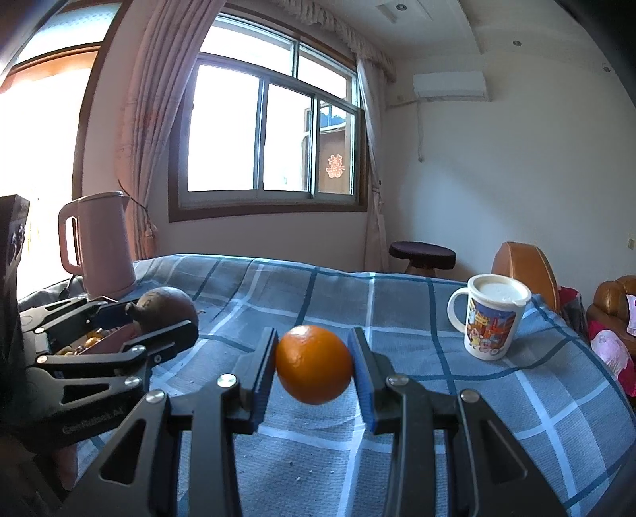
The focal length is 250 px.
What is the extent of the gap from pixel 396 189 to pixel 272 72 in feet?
5.754

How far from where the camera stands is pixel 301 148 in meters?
1.788

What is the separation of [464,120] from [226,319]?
2622 mm

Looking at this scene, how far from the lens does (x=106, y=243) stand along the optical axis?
0.377 m

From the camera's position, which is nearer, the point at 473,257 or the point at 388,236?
the point at 473,257

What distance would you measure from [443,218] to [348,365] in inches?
98.54

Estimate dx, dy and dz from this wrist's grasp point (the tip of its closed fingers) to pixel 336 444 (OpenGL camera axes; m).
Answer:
(0.020, -0.104, -0.033)

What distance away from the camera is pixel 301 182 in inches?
74.05

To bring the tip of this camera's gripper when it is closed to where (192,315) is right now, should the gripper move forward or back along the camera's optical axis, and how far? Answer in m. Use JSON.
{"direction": "forward", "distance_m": 0.021}

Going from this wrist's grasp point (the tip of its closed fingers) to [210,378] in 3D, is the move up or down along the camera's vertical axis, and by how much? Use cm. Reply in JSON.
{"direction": "down", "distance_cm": 7.9}

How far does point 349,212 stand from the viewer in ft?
7.344

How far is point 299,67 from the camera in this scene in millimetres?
1452

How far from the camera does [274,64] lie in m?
1.334

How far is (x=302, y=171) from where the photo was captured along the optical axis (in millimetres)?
1858

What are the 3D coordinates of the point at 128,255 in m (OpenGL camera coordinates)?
(-0.414, 0.038, -0.438)

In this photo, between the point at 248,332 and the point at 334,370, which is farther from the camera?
the point at 248,332

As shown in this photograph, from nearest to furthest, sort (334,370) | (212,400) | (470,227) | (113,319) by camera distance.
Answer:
1. (212,400)
2. (334,370)
3. (113,319)
4. (470,227)

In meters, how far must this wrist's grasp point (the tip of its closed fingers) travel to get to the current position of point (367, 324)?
0.250

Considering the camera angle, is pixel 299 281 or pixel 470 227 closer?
pixel 299 281

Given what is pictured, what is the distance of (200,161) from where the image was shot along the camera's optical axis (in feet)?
4.026

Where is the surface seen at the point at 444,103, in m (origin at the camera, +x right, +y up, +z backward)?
(1.369, 1.723, -1.755)

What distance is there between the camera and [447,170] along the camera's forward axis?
1.985 m

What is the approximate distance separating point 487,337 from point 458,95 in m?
2.521

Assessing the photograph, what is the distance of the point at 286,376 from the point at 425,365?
0.772 ft

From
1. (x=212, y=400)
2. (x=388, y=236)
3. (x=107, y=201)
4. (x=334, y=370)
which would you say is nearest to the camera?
(x=212, y=400)

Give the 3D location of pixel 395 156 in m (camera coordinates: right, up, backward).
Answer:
(0.934, 1.276, -2.339)

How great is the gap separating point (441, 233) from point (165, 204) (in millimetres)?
2363
